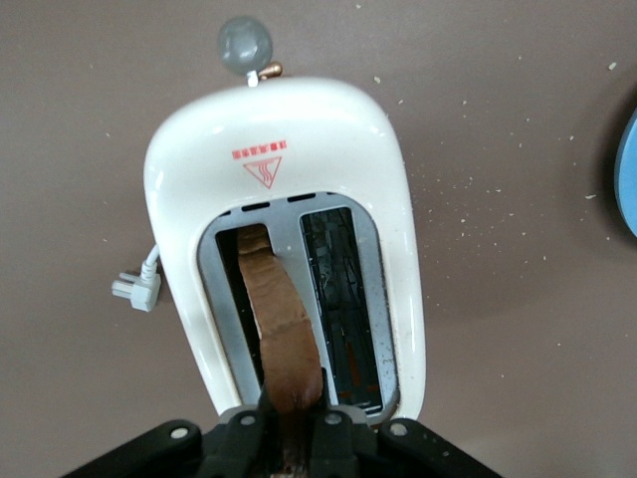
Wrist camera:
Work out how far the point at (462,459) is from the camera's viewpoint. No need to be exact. 0.10 m
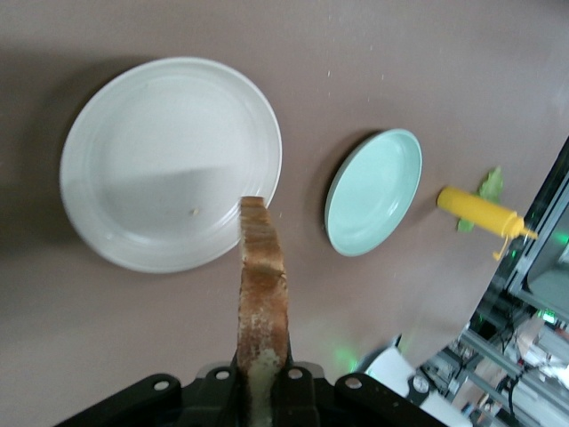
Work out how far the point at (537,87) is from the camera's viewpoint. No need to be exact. 0.77 m
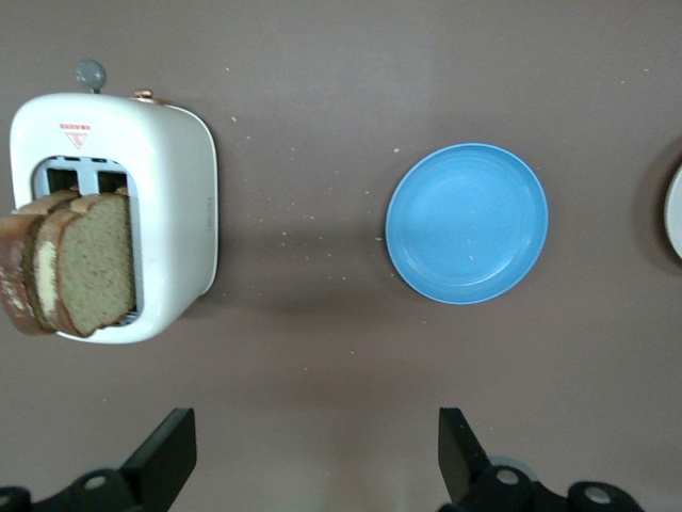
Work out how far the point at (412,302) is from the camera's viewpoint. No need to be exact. 0.55 m
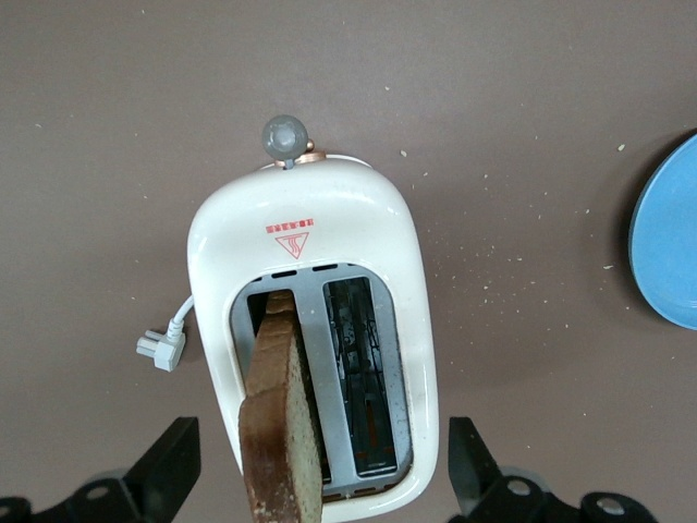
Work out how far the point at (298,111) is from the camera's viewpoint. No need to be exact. 0.35 m
